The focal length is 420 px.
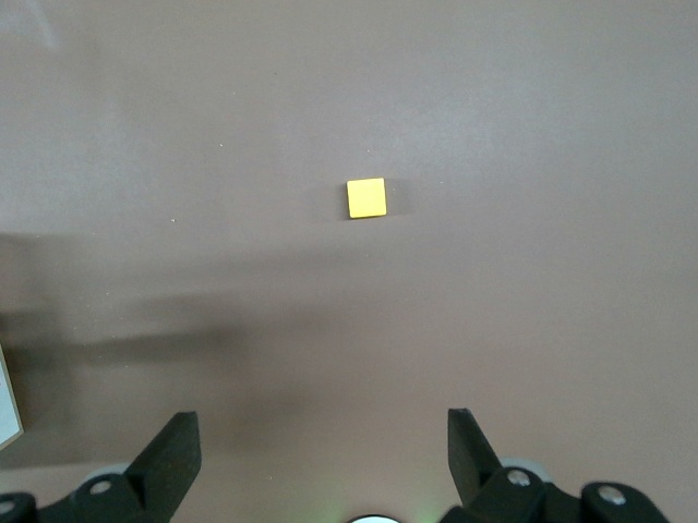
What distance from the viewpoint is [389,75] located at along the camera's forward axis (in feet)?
1.924

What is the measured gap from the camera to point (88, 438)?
28.18 inches

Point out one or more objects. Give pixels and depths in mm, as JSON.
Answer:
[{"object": "yellow block", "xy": [366, 198], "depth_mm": 581}]

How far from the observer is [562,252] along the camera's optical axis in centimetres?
61.9

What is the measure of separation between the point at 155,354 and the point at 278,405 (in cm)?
21.7

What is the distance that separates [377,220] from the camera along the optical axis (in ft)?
2.050

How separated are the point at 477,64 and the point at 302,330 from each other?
0.462m

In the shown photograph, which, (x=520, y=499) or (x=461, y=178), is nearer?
(x=520, y=499)

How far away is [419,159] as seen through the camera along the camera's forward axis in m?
0.606

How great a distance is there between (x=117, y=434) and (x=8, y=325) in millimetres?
252

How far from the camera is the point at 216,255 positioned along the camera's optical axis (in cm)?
64.6

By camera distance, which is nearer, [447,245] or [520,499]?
[520,499]

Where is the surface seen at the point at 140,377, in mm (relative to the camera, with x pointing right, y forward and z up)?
(-349, 691, -189)

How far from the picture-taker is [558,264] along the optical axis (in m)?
0.622

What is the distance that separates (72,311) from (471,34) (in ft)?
2.410

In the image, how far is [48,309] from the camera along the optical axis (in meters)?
0.676

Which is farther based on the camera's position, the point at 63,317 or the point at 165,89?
the point at 63,317

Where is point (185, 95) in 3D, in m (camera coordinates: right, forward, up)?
(-0.239, 0.605, 0.243)
